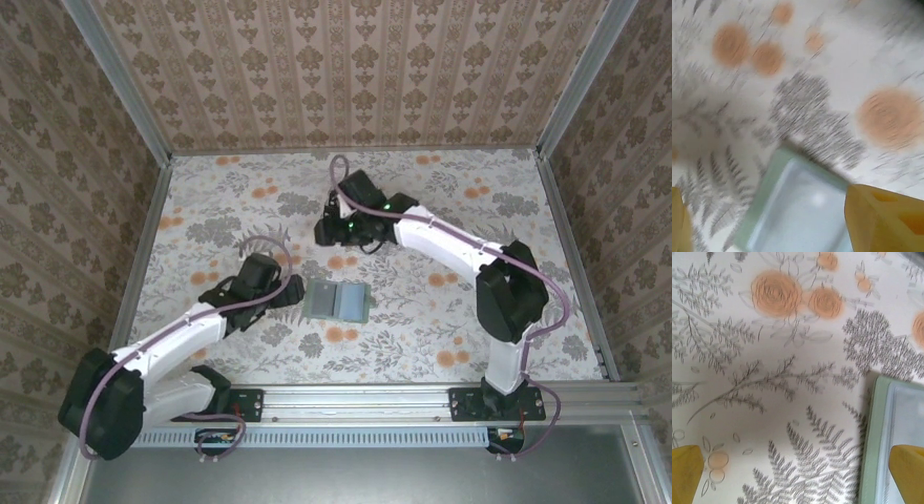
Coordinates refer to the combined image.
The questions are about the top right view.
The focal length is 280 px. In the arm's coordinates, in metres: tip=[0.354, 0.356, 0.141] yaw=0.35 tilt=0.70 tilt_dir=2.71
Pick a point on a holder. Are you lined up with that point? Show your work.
Holder: pixel (805, 221)
Going straight down, the gripper lands at: (854, 143)
Gap right in the image ≈ -0.037 m
Gap up in the image ≈ -0.062 m
Image right, in the arm's axes = (cos(yaw), sin(yaw)) = (cos(0.35), sin(0.35)) = (0.939, 0.343)
Image up, in the arm's axes = (-sin(yaw), cos(yaw)) = (-0.343, 0.939)
Move = gap right · image right + gap up · image up = -0.037 · (0.939, 0.343) + (-0.062) · (-0.343, 0.939) = (-0.013, -0.071) m
Target = tip + move = (0.354, 0.356) + (-0.013, -0.071) = (0.341, 0.285) m
Distance to move = √((-0.013)² + (-0.071)²) = 0.072 m
Lined up (within 0.02 m)? 0.072 ≥ 0.02, so no
